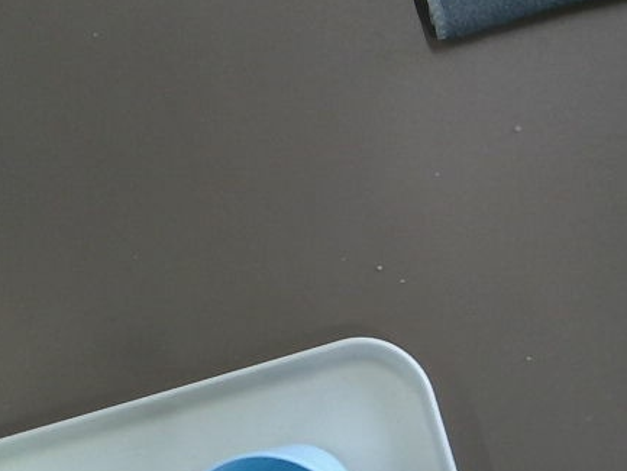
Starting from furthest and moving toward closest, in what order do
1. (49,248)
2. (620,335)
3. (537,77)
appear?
1. (49,248)
2. (537,77)
3. (620,335)

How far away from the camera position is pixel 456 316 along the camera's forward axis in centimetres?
32.1

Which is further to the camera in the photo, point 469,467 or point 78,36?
point 78,36

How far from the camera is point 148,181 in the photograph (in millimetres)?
355

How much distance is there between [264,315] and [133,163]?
0.108m

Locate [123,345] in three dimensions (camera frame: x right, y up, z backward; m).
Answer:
(-0.098, -0.057, -0.344)

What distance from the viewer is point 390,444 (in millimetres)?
315

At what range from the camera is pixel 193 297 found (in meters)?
0.342

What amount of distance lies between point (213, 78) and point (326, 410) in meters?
0.182

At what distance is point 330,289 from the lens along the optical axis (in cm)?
33.2

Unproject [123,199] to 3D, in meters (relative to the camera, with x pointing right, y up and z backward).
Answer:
(-0.100, 0.019, -0.356)

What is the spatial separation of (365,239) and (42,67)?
204mm

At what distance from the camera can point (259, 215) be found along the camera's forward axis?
1.127 feet

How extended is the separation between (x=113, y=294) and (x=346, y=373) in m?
0.128

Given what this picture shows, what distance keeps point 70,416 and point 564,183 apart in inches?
10.78

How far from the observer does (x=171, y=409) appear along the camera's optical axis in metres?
0.333

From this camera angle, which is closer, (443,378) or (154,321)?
(443,378)

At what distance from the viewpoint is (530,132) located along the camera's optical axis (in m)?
0.329

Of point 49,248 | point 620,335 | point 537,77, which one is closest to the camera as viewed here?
point 620,335

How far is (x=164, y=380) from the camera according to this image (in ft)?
1.109

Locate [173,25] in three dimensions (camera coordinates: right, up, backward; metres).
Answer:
(-0.076, 0.113, -0.366)

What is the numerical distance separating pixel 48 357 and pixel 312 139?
178mm

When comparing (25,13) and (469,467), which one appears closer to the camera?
(469,467)
